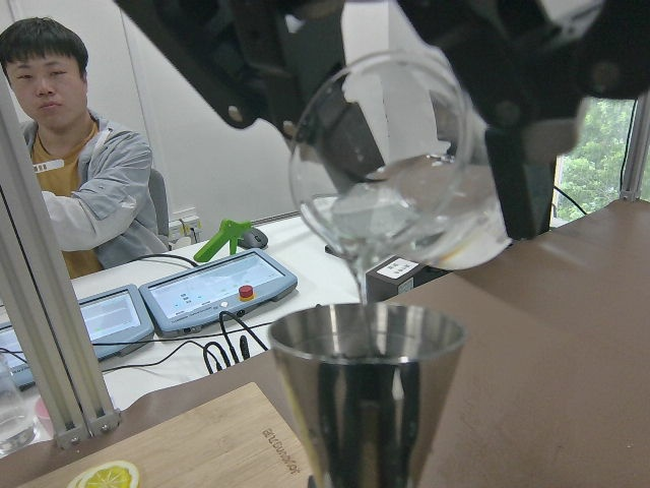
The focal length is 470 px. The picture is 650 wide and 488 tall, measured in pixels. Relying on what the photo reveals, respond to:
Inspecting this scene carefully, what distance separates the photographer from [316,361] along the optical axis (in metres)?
0.098

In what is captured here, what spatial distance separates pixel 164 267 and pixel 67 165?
36.0cm

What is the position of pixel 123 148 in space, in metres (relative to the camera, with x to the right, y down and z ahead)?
(-0.523, -0.253, 1.223)

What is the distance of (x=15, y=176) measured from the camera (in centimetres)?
43.0

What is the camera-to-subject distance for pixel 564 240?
95.0 cm

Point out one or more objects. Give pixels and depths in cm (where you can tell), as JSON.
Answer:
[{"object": "person", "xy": [76, 194], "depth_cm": 112.4}, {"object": "jigger", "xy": [366, 398], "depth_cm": 9.6}, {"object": "thin stream", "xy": [361, 290]}, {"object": "clear beaker", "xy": [396, 173]}]

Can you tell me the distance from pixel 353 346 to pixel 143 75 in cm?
247.2

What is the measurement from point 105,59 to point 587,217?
2102mm

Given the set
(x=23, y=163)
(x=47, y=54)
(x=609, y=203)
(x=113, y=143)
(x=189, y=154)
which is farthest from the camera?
(x=189, y=154)

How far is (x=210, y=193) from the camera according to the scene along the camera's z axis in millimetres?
2666

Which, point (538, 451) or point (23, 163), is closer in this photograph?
point (23, 163)

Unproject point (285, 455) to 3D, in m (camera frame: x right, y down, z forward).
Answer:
(-0.042, 0.219, 0.495)

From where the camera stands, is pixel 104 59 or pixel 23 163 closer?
pixel 23 163

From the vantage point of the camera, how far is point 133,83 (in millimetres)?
2269

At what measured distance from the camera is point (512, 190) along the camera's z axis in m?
0.130

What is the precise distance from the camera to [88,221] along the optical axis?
1110 mm

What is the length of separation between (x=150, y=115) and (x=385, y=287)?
188.5 centimetres

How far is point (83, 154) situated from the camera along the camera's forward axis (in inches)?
46.90
